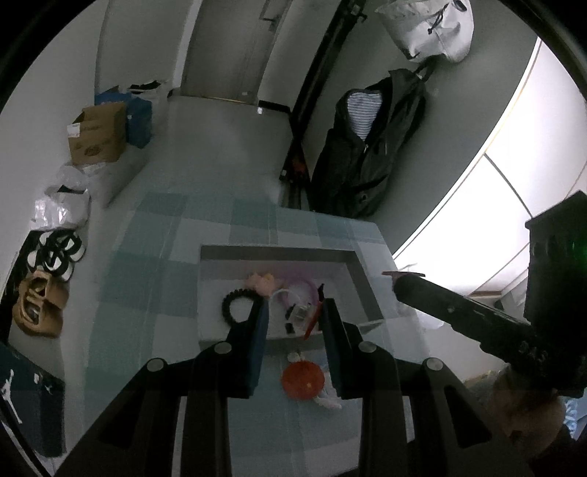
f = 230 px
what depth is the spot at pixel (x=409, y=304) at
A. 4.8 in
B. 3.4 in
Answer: A
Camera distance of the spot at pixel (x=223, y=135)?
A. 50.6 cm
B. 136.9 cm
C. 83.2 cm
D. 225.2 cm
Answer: B
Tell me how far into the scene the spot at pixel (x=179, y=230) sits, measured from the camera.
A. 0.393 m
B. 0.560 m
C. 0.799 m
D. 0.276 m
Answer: D
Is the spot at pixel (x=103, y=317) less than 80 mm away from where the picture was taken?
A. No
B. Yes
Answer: A
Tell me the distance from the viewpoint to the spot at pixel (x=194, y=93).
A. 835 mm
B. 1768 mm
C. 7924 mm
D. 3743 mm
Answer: B
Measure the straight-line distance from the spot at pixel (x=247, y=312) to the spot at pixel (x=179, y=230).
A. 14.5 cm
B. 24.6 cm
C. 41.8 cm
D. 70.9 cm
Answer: A
